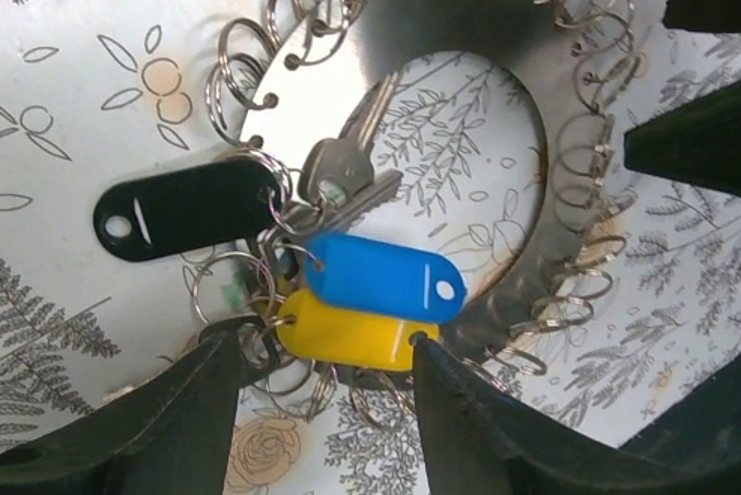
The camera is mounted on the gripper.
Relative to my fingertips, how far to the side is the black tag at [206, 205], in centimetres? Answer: 3.1 centimetres to the left
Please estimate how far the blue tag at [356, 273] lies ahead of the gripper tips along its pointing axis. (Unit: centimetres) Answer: 2.7 centimetres
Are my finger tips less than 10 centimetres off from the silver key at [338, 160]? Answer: yes
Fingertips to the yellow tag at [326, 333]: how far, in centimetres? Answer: 2.3 centimetres
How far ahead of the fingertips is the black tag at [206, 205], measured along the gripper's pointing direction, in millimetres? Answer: 31 millimetres
